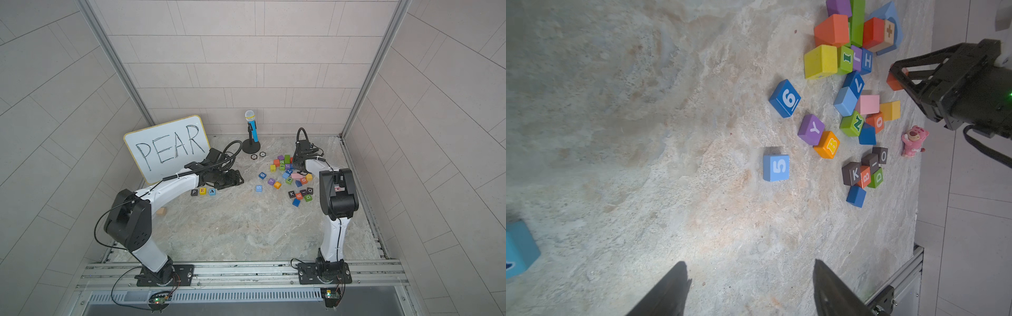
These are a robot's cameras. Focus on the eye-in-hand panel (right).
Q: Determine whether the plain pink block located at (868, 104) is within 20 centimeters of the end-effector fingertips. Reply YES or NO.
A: NO
